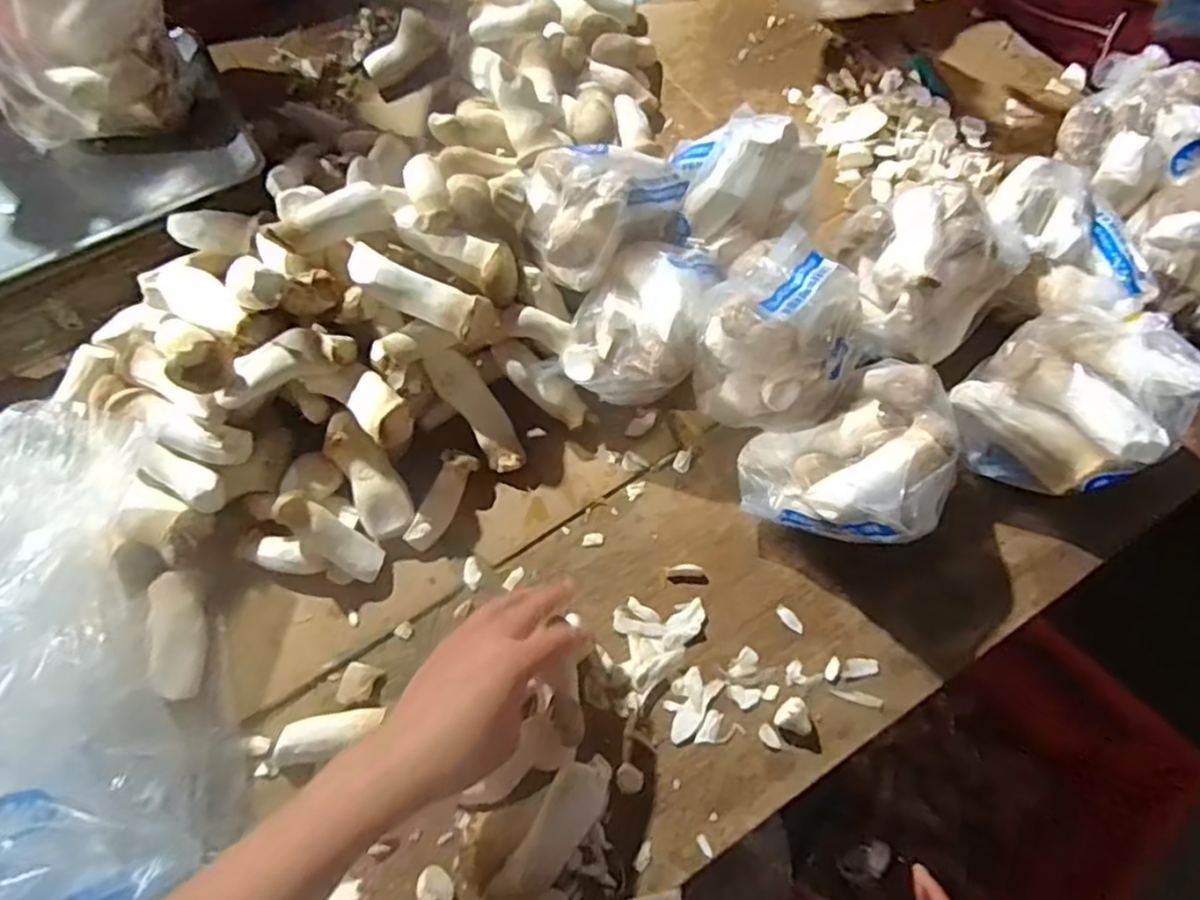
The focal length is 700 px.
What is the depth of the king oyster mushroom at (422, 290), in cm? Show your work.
Edges: (347, 262), (498, 330)
Real span ≈ 13.0 cm
Span in the image = √((498 − 347)² + (330 − 262)²) = 166 px
Distance from the camera = focal length × real span / span in the image = 700 × 13.0 / 166 = 54.8 cm
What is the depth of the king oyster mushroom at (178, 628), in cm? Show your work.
Edges: (171, 570), (183, 701)
Real span ≈ 10.0 cm
Span in the image = √((183 − 171)² + (701 − 570)²) = 132 px
Distance from the camera = focal length × real span / span in the image = 700 × 10.0 / 132 = 53.0 cm
